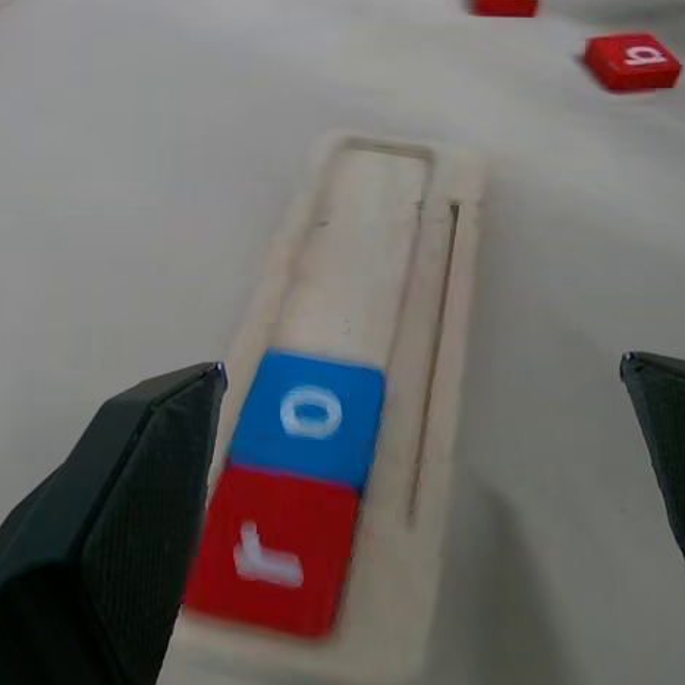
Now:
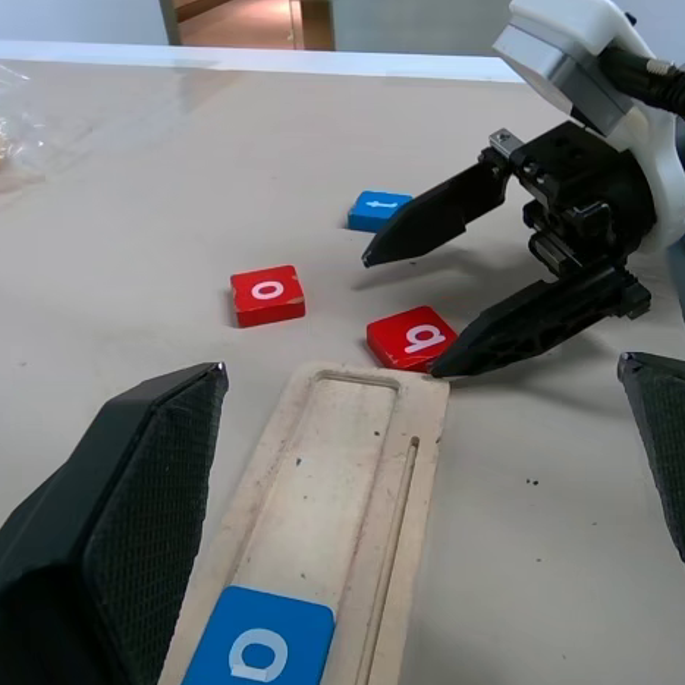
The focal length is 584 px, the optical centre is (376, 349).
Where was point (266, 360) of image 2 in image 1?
[494, 51]
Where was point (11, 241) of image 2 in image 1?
out of view
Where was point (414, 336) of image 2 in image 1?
[636, 51]
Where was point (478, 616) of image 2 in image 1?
[673, 242]
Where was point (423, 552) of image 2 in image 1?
[630, 197]
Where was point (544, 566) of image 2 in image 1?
out of view
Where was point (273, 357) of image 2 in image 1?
[500, 50]
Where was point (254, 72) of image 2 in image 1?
out of view
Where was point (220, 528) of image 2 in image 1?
[466, 146]
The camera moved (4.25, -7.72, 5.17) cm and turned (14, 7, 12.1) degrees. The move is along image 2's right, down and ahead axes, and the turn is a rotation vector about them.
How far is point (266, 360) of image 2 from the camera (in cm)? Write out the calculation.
Match in image 1: (494, 51)
Lens distortion: small
Corrected for the turn = (494, 51) rotated by (-14, -7, -12.1) degrees = (370, 206)
Disparity in y = 206 - 360 = -154 px
Pixels from centre = 206 - 349 = -143 px
Depth = (focal length × move down - pixels from centre × move ahead) / disparity = (584 × (-7.72) - (-143) × 5.17) / (-154) = (-4508.48 - (-739.31)) / (-154) = -3769.17 / (-154) = 24.5 cm
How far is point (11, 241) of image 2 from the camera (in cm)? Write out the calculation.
Match in image 1: out of view, so can't triangulate
Depth ≈ 32.1 cm
